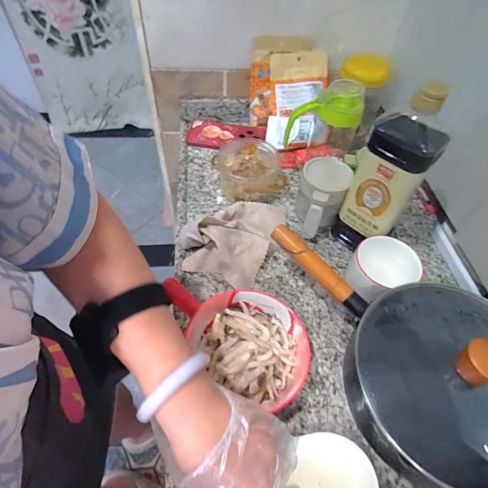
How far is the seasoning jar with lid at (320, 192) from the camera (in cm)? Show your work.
Opposite edges: (338, 158), (303, 237)
Physical size ≈ 14.3 cm
Size in the image = √((338 - 303)² + (237 - 158)²) = 86 px
Focal length ≈ 340 px
Depth = focal length · physical size / size in the image = 340 · 14.3 / 86 = 56.5 cm
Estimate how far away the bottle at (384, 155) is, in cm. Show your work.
Opposite edges: (445, 83), (341, 242)
Physical size ≈ 26.3 cm
Size in the image = √((445 - 341)² + (242 - 83)²) = 190 px
Depth = focal length · physical size / size in the image = 340 · 26.3 / 190 = 47.1 cm
